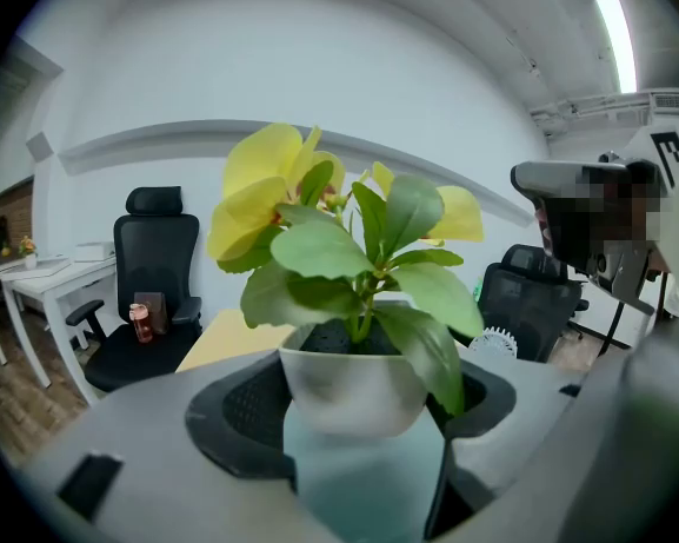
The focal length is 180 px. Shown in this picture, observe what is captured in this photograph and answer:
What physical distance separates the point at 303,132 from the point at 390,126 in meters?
0.526

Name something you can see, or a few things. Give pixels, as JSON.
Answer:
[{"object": "small white pot", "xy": [351, 385]}]

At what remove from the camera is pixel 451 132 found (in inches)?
38.04

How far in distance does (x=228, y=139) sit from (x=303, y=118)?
443 mm

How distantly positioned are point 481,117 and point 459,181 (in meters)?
0.771

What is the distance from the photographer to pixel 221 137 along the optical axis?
0.757 m

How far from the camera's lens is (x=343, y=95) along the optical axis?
0.745 metres

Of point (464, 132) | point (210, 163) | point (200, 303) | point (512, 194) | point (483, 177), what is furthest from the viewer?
point (512, 194)

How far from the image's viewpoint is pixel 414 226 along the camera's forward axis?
0.087 m

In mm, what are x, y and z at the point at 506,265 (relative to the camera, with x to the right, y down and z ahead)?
(948, -19, 774)

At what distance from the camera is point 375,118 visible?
0.825m

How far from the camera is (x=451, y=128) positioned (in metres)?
0.960

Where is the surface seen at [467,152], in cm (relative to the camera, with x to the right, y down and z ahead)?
(102.2, -94.9, 104.3)

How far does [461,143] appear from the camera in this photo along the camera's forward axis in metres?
1.010

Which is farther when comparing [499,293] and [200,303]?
[499,293]

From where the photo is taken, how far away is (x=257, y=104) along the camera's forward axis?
2.149 ft

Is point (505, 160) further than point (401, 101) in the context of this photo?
Yes

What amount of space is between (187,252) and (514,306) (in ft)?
5.875
